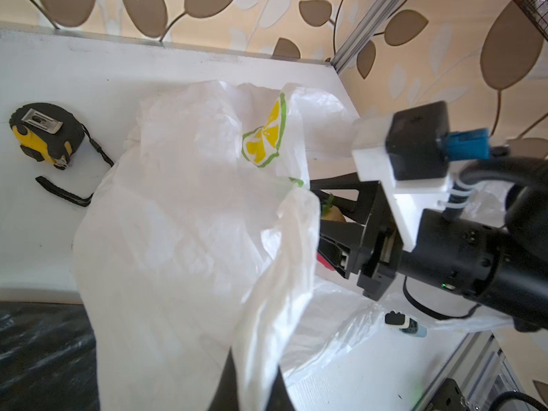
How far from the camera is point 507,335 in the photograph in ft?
1.856

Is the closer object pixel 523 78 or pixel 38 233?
pixel 38 233

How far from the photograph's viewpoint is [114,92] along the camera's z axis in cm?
33.2

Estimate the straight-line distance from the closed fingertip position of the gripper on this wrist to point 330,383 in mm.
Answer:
327

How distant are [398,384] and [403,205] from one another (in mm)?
388

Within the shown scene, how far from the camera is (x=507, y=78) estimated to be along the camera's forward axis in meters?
0.484

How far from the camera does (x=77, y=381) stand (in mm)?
201

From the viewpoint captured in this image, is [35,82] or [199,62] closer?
[35,82]

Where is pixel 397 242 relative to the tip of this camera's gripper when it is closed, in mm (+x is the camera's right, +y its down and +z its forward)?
(101, -25, 87)

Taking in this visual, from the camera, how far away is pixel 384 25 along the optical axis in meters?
0.626

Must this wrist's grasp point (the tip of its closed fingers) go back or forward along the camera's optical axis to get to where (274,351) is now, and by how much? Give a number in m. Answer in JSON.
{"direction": "back", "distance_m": 0.017}

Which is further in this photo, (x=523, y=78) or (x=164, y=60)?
(x=523, y=78)

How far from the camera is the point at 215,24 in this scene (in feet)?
1.495

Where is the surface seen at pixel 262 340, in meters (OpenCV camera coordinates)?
(-0.004, 0.043, 0.079)

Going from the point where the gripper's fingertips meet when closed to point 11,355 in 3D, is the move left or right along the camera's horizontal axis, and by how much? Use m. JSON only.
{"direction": "left", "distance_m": 0.227}

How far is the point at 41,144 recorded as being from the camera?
23.8cm

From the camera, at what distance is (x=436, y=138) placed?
4.63 inches

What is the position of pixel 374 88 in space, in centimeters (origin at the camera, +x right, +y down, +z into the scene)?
(28.0, -30.9, 67.6)

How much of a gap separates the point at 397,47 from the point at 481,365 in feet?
2.315

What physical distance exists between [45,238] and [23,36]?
28.7 cm

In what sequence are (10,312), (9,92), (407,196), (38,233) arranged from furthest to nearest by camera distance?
(9,92)
(38,233)
(10,312)
(407,196)

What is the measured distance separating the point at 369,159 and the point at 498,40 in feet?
1.897

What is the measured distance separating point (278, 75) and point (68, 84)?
411 millimetres

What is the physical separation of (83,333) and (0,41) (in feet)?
1.252

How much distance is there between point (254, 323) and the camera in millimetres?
84

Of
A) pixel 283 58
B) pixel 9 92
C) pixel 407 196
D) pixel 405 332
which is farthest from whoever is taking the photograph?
pixel 283 58

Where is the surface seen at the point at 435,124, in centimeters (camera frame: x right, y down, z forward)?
(8.0, -3.8, 12.2)
